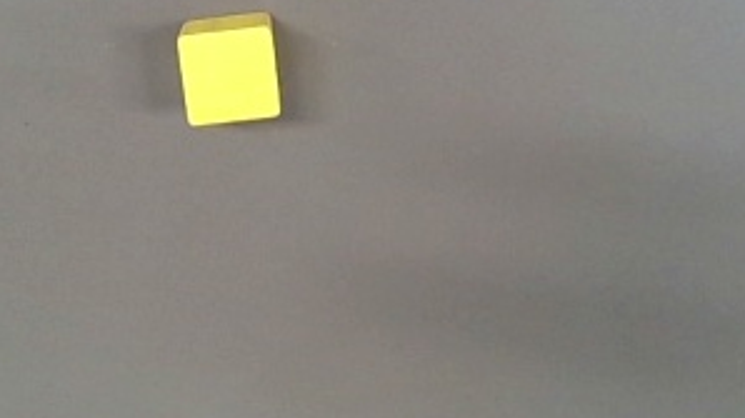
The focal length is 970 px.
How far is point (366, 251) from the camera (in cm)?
59.0
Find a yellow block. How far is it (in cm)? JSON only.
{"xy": [226, 53], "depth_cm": 50.5}
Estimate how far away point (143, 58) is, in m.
0.56
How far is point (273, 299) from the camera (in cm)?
59.9
